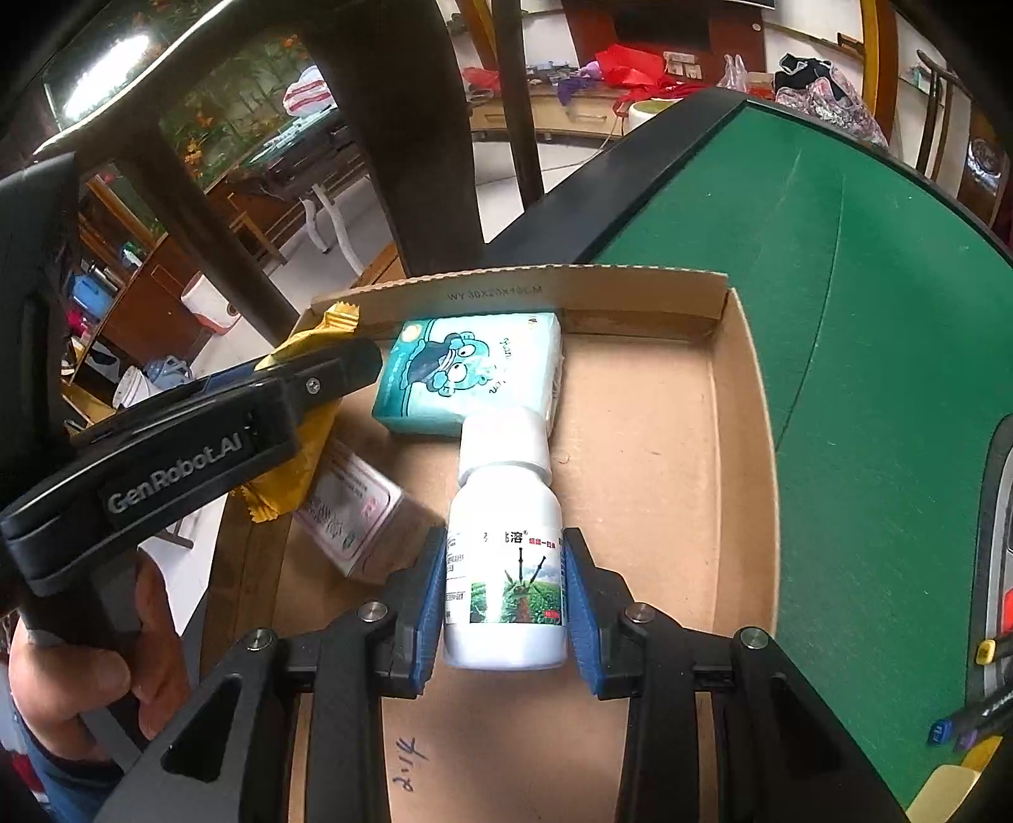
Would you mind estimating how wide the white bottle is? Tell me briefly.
Approximately 3.2cm.
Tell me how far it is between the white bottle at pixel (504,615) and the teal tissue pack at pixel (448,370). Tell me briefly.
Just about 10.5cm.
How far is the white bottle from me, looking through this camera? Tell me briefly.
Roughly 8.9cm.
